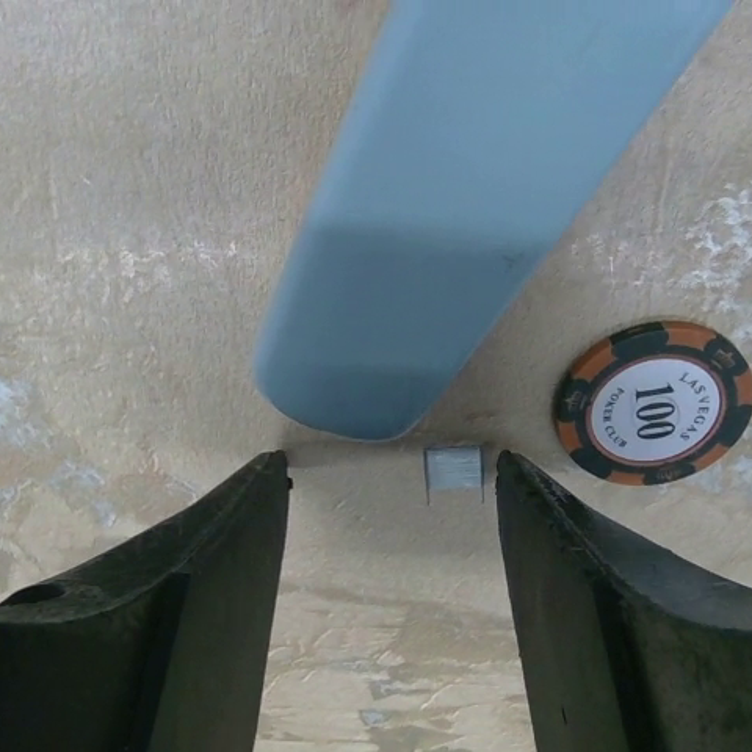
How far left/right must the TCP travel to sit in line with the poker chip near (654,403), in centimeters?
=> right: 5.5 centimeters
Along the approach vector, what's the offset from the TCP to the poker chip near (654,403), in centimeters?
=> 1.0 centimeters
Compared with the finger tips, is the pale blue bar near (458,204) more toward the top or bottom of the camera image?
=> top
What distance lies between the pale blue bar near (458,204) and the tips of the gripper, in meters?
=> 0.087 meters
